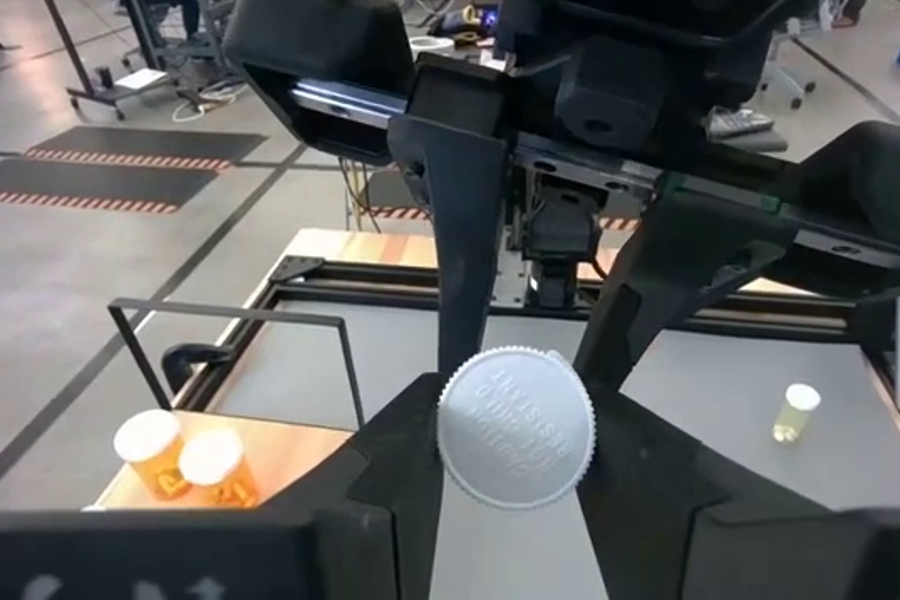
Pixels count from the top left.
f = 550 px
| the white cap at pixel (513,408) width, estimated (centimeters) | 2.5 |
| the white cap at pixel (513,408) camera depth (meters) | 0.087 |
